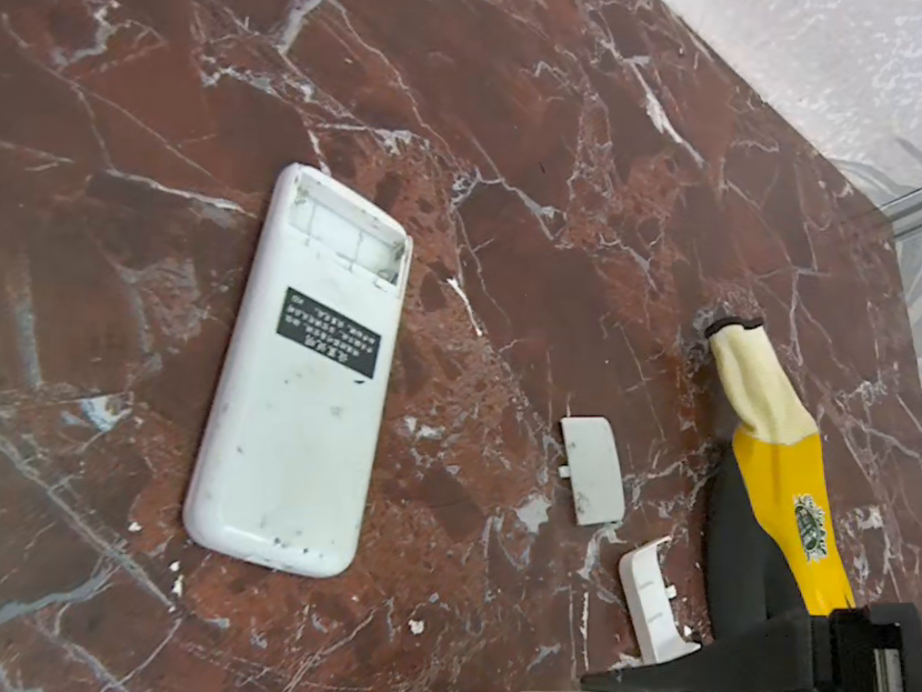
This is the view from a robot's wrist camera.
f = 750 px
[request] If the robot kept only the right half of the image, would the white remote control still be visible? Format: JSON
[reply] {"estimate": "no"}
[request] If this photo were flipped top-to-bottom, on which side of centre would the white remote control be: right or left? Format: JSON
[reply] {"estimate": "left"}
